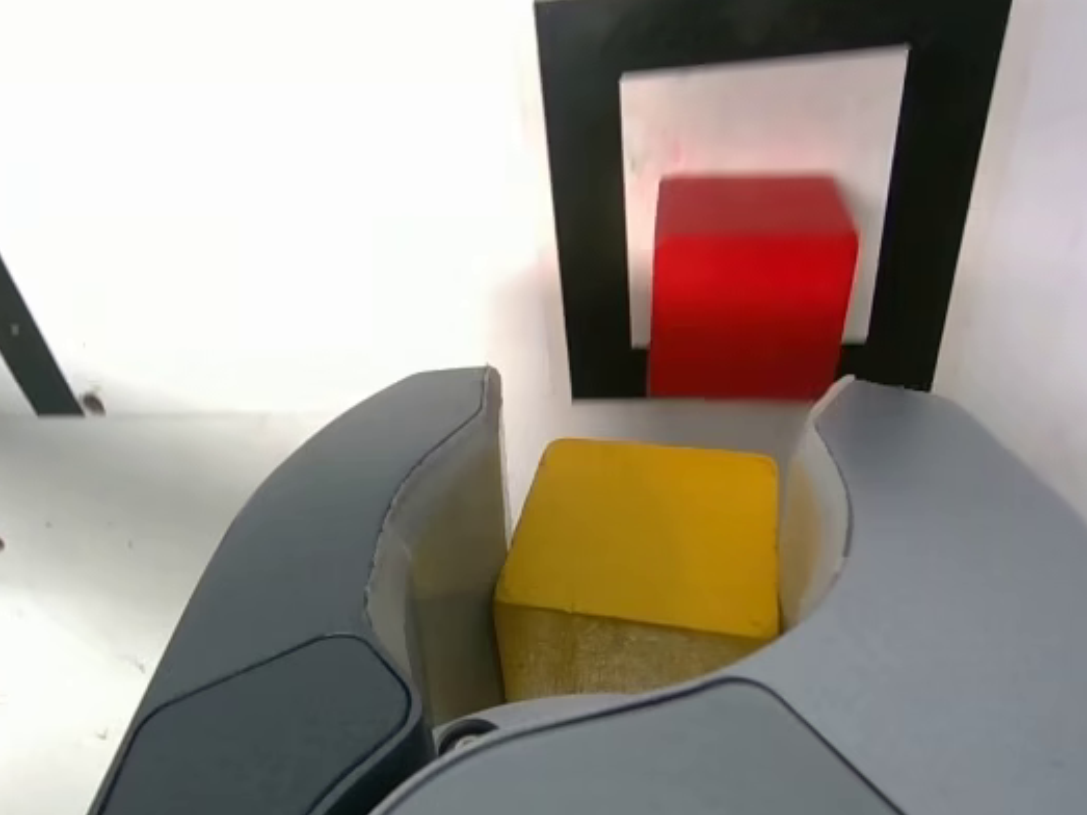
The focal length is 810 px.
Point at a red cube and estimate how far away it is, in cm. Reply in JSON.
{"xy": [751, 252], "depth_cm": 16.4}
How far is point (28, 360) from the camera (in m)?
0.268
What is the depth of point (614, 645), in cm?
11.2
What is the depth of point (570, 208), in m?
0.206
